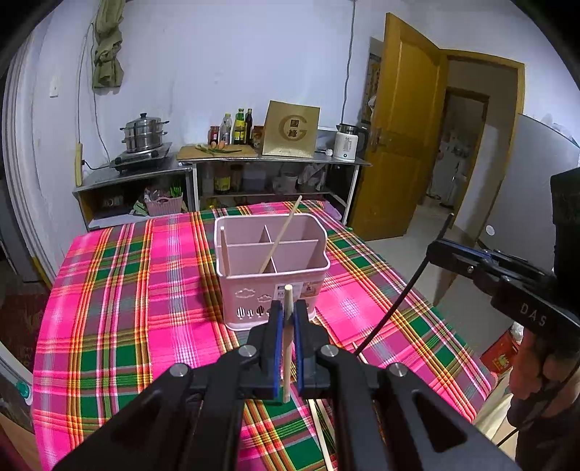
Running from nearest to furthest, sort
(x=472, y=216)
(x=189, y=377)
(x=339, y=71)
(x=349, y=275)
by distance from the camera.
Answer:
(x=189, y=377) → (x=349, y=275) → (x=339, y=71) → (x=472, y=216)

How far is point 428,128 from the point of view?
140.1 centimetres

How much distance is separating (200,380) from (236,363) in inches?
0.59

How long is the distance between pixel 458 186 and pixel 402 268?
279.1 centimetres

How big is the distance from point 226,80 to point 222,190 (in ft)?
2.594

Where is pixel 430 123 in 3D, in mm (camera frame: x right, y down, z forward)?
(1220, -1065, 1378)

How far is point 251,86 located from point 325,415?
5.478 feet

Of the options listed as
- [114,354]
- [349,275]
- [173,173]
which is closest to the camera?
[114,354]

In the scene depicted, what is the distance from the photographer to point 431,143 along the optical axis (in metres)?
1.517

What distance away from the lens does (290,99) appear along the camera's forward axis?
134.6cm

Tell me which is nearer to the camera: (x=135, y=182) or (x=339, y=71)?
(x=135, y=182)

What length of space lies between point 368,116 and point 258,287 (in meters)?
1.824

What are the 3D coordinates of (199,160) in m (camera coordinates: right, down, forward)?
(-0.434, -0.442, 0.995)

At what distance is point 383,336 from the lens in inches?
12.84

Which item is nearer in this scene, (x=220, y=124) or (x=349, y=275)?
(x=349, y=275)

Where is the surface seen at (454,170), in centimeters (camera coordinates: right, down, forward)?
(298.6, -139.8, 294.9)

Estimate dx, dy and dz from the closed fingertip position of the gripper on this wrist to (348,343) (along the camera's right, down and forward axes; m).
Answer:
(0.095, 0.111, 0.182)

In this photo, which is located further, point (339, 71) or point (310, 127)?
point (339, 71)

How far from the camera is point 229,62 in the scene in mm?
1052

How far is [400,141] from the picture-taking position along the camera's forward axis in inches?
54.94

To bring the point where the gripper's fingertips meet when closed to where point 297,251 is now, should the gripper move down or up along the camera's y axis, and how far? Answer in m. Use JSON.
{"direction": "up", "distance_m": 0.031}

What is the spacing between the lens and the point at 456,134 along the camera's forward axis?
2.542 m

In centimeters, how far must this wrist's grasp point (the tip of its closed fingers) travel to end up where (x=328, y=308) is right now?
25.6

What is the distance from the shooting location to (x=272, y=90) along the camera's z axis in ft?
4.154

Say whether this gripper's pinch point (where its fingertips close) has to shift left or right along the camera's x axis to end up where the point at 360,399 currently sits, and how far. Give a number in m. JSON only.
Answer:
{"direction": "right", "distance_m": 0.023}

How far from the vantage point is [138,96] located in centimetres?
96.4

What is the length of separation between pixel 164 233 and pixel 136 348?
312 mm
